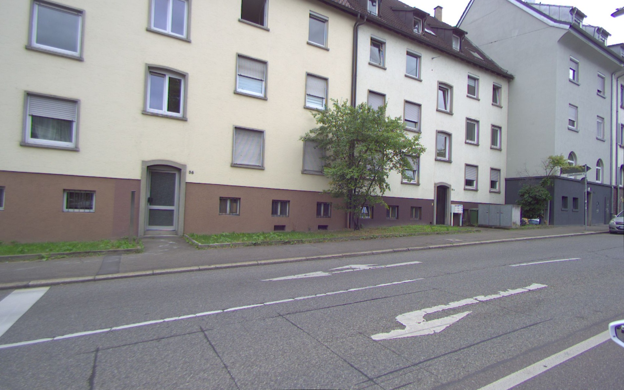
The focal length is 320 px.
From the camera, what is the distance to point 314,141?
49.7 feet

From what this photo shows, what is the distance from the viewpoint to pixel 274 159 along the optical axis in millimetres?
14067

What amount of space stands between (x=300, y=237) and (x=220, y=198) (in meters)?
4.04

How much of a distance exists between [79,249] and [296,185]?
8490mm

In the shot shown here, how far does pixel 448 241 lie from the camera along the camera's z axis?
12079 millimetres

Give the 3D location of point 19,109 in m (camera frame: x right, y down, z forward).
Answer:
(-9.04, -2.59, 9.80)

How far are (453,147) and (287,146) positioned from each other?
38.1ft

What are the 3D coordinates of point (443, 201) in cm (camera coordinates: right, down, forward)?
(804, 23, 2000)

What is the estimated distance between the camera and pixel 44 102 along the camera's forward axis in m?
10.1

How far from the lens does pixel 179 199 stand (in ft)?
39.7

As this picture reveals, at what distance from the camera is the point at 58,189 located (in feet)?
33.8

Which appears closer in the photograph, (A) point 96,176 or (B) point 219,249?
(B) point 219,249

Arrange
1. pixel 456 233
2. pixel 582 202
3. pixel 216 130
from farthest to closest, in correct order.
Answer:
pixel 582 202 → pixel 456 233 → pixel 216 130

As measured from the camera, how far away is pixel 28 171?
9.93m

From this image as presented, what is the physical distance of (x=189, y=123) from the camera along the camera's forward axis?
483 inches

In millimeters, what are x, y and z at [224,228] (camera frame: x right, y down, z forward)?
(-3655, 1224, 12976)

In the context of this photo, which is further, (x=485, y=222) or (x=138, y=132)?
(x=485, y=222)

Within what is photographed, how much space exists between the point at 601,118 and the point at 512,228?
51.9 feet

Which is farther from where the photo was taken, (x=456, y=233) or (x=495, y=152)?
(x=495, y=152)

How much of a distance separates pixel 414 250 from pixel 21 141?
12.6m

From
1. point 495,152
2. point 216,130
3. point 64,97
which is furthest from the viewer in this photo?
point 495,152

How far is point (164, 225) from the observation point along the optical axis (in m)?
12.1

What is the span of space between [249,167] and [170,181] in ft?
10.2
